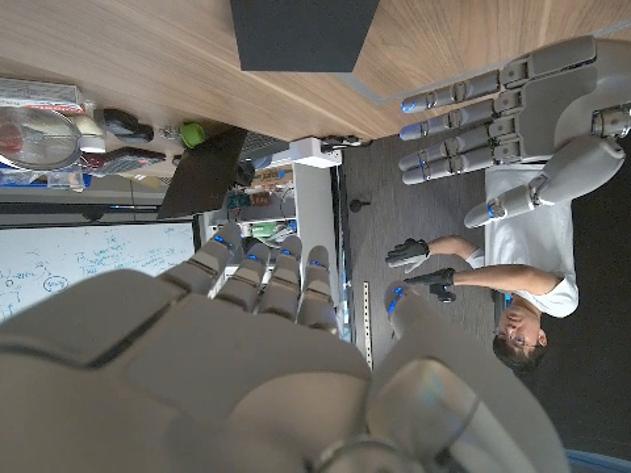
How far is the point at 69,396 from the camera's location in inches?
1.95

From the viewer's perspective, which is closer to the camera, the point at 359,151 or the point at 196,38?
the point at 196,38

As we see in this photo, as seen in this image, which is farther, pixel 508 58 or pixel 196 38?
pixel 508 58

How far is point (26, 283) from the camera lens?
4.664 ft

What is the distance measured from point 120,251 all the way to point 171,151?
3.747ft

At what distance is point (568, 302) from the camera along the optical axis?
99.0 centimetres

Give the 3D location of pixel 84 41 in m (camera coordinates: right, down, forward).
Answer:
(-0.243, -0.191, 0.330)

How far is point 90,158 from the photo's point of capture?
0.80 meters

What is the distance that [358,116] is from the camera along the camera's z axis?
22.95 inches

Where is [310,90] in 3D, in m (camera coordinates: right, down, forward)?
(-0.006, -0.214, 0.467)

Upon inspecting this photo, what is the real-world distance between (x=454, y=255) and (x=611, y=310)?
70.0 centimetres

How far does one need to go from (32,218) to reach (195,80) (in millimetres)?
1556

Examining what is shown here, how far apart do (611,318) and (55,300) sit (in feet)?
6.06

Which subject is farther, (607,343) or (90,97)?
(607,343)

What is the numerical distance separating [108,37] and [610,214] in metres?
1.76

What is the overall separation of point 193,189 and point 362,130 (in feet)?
1.36

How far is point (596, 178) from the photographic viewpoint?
8.90 inches

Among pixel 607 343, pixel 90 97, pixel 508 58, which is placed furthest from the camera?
pixel 607 343

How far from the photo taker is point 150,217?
73.56 inches

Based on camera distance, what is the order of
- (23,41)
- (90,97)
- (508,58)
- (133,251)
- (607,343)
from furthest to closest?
(133,251), (607,343), (90,97), (508,58), (23,41)

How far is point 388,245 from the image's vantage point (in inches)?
70.57

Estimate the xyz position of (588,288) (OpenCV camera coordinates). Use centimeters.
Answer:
(126.8, 22.3, 126.9)

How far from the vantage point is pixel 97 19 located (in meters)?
0.30
